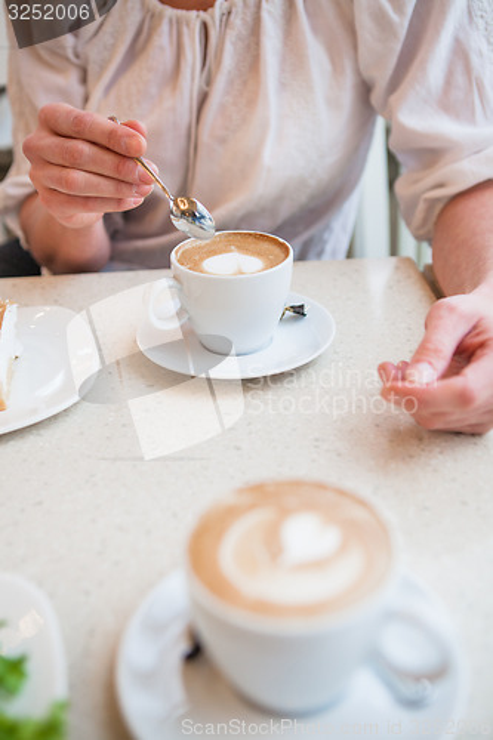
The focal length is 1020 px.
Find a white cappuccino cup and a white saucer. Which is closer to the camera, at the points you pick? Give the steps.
White cappuccino cup: pixel (292, 591), depth ≈ 41.8 cm
White saucer: pixel (239, 367), depth ≈ 70.4 cm
Comparison: 41.8 < 70.4
Closer to the camera: white cappuccino cup
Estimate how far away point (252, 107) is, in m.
0.94
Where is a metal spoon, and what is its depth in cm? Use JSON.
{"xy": [182, 207], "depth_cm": 78.9}
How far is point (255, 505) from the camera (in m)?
0.46
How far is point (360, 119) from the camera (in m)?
0.98
